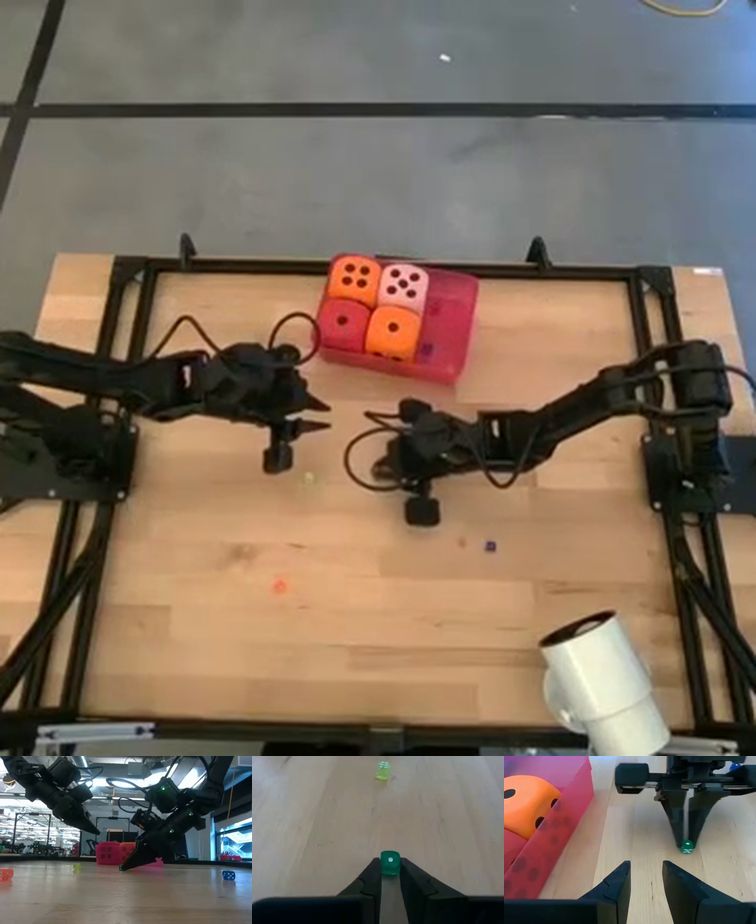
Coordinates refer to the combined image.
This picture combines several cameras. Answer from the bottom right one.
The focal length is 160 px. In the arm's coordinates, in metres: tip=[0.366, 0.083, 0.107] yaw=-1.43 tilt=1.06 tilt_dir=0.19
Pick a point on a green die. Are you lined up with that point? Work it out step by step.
Green die: at (686, 847)
Where the gripper would land if lowered straight down: (647, 912)
Error right in the picture ≈ 0.058 m
Error up in the picture ≈ 0.075 m
Picture right, in the arm's axes = (cos(yaw), sin(yaw)) = (cos(-1.43), sin(-1.43)) = (0.140, -0.990)
Picture up, in the arm's axes = (-sin(yaw), cos(yaw)) = (0.990, 0.140)
Move = error right × picture right + error up × picture up = 0.058 × (0.140, -0.990) + 0.075 × (0.990, 0.140) = (0.082, -0.047) m
Goal = tip + move = (0.366, 0.083) + (0.082, -0.047) = (0.448, 0.036) m
Length of the move = √(0.082² + (-0.047)²) = 0.095 m
Lined up (within 0.02 m)? 0.095 ≥ 0.02, so no
